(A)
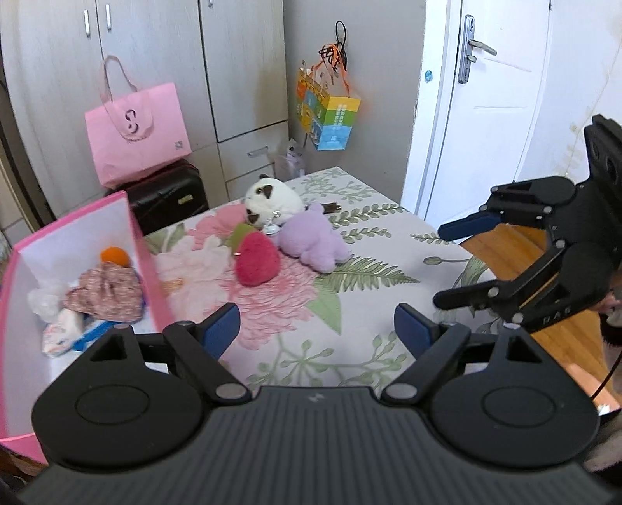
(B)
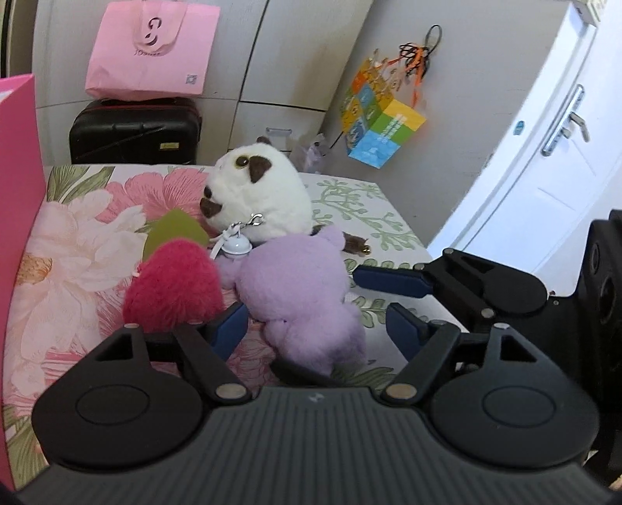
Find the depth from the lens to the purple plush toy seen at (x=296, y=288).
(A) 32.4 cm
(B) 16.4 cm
B

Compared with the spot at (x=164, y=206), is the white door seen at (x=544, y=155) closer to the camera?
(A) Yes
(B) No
B

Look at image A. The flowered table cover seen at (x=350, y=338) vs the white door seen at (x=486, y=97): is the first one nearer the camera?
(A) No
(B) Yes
B

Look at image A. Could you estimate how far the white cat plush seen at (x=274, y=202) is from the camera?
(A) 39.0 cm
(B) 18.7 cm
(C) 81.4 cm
A

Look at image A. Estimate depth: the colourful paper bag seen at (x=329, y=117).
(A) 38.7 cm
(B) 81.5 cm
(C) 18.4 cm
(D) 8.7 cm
B

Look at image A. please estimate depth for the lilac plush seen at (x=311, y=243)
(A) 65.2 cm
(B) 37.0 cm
B

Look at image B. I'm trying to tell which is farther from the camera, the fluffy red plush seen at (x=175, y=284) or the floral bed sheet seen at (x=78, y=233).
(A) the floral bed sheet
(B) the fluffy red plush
A

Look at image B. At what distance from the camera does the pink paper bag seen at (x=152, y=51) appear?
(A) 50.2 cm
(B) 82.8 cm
A

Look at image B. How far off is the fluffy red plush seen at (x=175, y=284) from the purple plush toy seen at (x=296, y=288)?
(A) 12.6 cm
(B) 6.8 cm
B

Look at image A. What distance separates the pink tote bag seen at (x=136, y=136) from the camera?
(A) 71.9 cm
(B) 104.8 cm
A

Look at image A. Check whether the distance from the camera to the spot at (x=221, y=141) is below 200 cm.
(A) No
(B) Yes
B

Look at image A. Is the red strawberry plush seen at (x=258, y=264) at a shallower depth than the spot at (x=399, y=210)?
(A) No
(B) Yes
B

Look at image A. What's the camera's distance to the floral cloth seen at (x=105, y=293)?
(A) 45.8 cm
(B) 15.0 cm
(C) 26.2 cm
C

